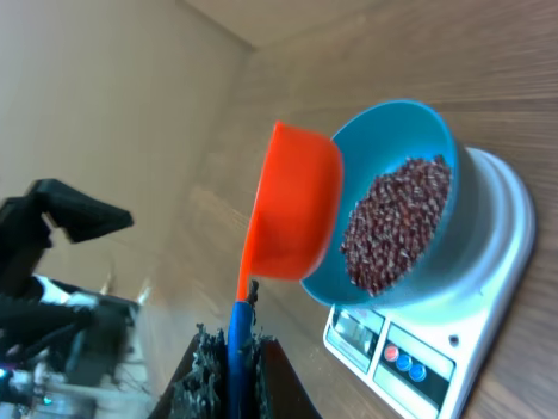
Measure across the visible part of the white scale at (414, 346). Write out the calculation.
Actual size ~ 19.2 cm
Opposite edges: (374, 389), (532, 204)
Size in pixels = sqrt((532 - 374)**2 + (389 - 204)**2) = 243 px
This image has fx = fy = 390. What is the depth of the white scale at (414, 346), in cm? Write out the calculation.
Depth = focal length * actual size / size in pixels = 390 * 19.2 / 243 = 30.8 cm
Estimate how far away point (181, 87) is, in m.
0.988
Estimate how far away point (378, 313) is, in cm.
34.7
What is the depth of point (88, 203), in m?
0.332
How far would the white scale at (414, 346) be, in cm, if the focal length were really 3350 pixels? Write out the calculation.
Depth = focal length * actual size / size in pixels = 3350 * 19.2 / 243 = 264.7 cm
